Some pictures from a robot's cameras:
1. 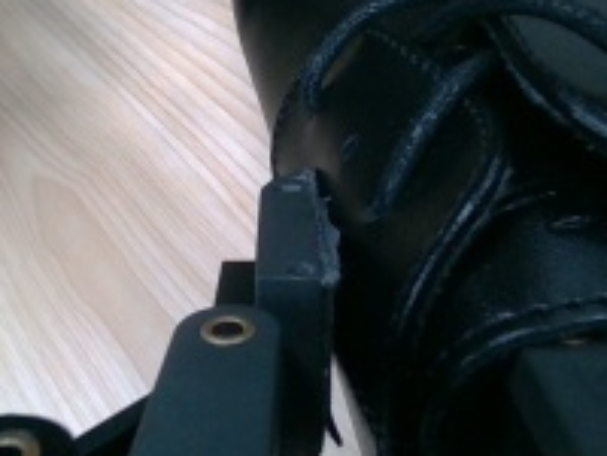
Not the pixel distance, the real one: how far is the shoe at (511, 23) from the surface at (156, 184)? 0.176 meters or so.
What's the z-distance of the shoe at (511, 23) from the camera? Roughly 0.094 meters from the viewpoint.
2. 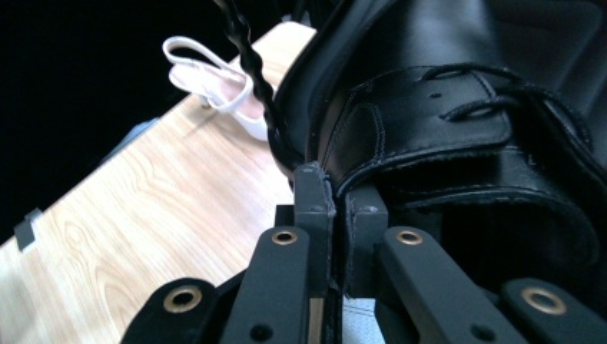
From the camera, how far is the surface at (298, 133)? Estimated at 0.269 meters.
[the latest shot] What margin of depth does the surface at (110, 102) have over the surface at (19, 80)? 0.156 meters behind.
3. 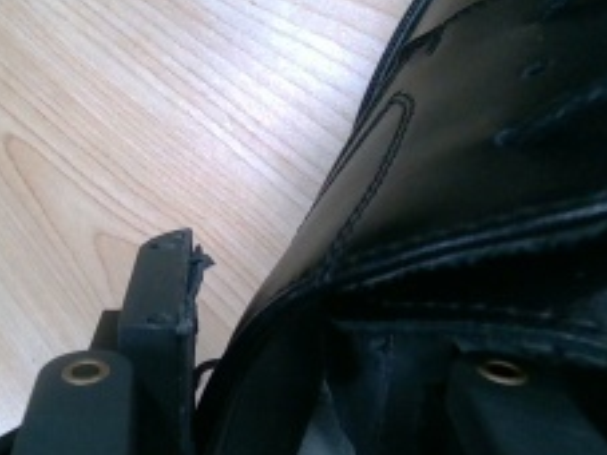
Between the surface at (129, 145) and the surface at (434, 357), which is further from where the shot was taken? I'd go with the surface at (129, 145).
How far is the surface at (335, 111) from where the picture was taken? Depth: 0.186 meters.
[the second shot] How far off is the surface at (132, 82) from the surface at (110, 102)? Somewhere around 0.071 meters.
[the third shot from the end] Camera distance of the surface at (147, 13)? Close to 0.281 meters.
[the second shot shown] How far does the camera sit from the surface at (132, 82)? Roughly 0.761 meters.
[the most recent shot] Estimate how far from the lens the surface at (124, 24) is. 0.212 meters.
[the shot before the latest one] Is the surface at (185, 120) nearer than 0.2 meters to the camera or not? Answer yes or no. No
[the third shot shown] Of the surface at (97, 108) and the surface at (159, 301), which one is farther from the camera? The surface at (97, 108) sits farther back.
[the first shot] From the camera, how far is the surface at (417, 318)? Roughly 0.081 meters.
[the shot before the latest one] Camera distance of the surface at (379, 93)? Approximately 0.112 meters.
